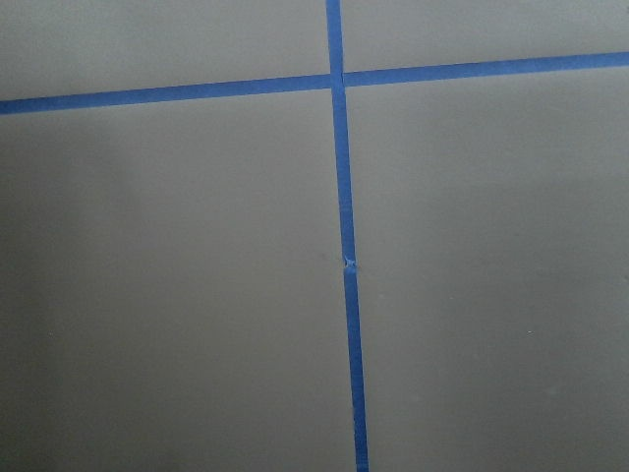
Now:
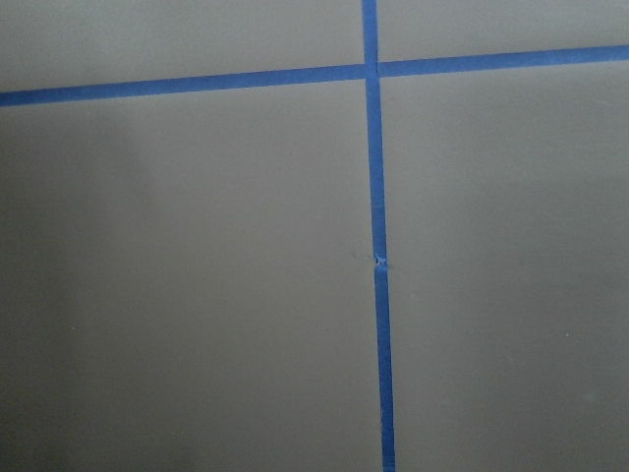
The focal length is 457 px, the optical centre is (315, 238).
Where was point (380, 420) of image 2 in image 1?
[352, 418]
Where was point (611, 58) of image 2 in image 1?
[563, 67]
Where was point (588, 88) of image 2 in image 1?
[542, 95]
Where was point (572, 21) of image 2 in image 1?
[525, 32]
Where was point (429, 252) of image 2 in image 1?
[396, 253]
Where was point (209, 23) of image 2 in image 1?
[181, 35]
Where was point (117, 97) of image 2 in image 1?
[92, 107]
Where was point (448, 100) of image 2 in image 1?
[411, 108]
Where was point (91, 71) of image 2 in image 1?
[67, 82]
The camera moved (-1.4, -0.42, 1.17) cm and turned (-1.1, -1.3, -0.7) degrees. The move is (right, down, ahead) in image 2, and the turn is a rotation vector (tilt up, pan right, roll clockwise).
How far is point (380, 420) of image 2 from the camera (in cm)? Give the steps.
Same point in image 1: (352, 418)
Lens distortion: small
Without the rotation = (352, 418) rotated by (1.1, 1.3, 0.7) degrees = (360, 409)
Parallax in x = 360 − 380 = -20 px
Pixels from centre = 360 − 315 = 45 px
Depth = (focal length × move right − pixels from centre × move ahead) ÷ parallax = (457 × (-1.4) − 45 × 1.17) ÷ (-20) = (-639.8 − 52.65) ÷ (-20) = -692.45 ÷ (-20) = 34.6 cm
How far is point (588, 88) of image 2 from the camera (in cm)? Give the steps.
Same point in image 1: (542, 95)
Lens distortion: small
Without the rotation = (542, 95) rotated by (1.1, 1.3, 0.7) degrees = (558, 86)
Parallax in x = 558 − 588 = -30 px
Pixels from centre = 558 − 315 = 243 px
Depth = (focal length × move right − pixels from centre × move ahead) ÷ parallax = (457 × (-1.4) − 243 × 1.17) ÷ (-30) = (-639.8 − 284.31) ÷ (-30) = -924.11 ÷ (-30) = 30.8 cm
